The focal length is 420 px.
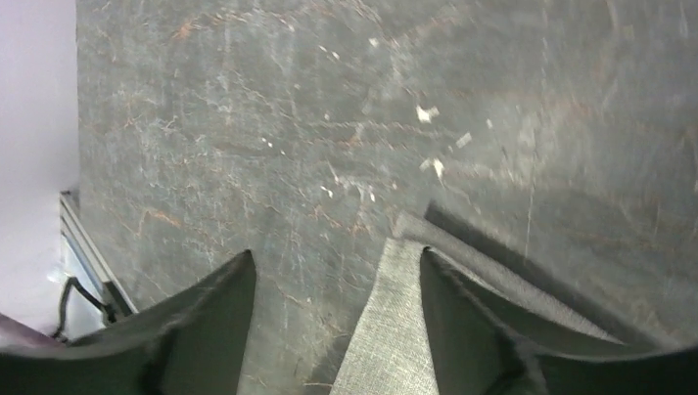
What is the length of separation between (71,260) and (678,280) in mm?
768

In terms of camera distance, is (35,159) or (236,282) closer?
(236,282)

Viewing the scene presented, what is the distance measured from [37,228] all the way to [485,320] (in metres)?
0.784

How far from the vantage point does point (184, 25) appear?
331 millimetres

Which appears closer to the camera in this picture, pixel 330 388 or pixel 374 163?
pixel 374 163

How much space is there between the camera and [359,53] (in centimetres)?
21.6

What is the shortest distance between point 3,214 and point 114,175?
28.5 centimetres

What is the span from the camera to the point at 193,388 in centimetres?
8.5

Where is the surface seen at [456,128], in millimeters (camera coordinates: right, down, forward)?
(47, -30, 186)

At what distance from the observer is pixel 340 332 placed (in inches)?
10.00

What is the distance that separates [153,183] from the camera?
414mm

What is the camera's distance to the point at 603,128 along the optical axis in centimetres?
14.8

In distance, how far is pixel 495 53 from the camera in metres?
0.170

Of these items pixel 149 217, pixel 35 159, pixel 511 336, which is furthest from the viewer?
pixel 35 159

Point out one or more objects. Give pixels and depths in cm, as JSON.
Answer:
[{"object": "napkin", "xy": [389, 368], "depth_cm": 22.1}]

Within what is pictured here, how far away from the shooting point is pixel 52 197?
65.7cm

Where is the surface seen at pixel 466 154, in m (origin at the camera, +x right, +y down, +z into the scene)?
(0.051, -0.018, 0.184)

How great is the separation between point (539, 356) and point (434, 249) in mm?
139
